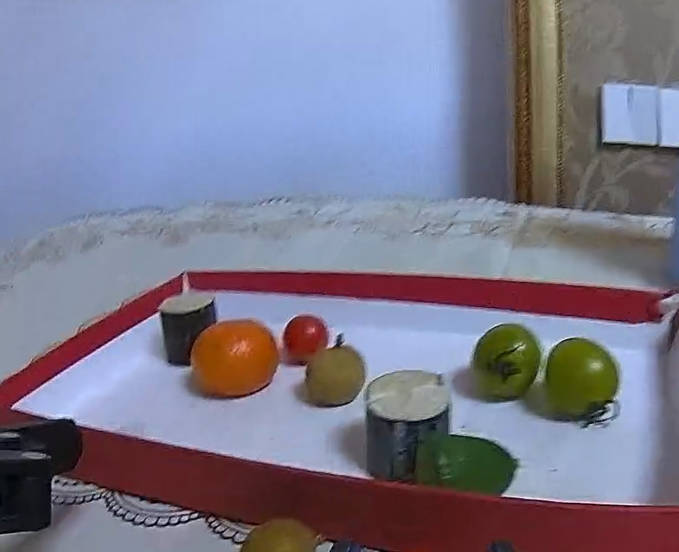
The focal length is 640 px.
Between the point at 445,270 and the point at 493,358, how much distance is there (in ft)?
0.705

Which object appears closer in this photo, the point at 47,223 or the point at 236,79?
the point at 236,79

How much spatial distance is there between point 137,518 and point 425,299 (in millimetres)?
206

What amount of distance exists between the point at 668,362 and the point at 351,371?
0.164 metres

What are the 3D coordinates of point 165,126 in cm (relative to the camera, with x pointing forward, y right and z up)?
(111.0, -31.0, 27.2)

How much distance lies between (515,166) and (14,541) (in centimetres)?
84.4

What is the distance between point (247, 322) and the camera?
327 mm

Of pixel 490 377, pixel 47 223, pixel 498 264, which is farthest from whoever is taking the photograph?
pixel 47 223

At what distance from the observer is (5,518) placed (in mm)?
140

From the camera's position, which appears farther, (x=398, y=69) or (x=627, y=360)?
(x=398, y=69)

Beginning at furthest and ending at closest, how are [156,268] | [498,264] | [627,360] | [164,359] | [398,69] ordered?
[398,69] → [156,268] → [498,264] → [164,359] → [627,360]

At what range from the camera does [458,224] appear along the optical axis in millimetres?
626

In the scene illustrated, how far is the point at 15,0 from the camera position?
1.087 meters

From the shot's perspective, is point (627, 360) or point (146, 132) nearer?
point (627, 360)

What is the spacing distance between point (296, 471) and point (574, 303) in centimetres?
20.4

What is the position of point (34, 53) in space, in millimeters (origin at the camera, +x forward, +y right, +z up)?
(1112, -595, 454)

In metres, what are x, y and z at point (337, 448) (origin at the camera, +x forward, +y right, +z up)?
(0.269, -0.001, -0.073)

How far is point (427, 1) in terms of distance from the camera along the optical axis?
3.181ft

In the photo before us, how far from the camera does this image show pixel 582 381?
10.23 inches

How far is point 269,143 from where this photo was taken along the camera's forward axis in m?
1.085

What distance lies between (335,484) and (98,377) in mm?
211

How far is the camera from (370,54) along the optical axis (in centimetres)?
101.3

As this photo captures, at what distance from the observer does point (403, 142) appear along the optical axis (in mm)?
1043
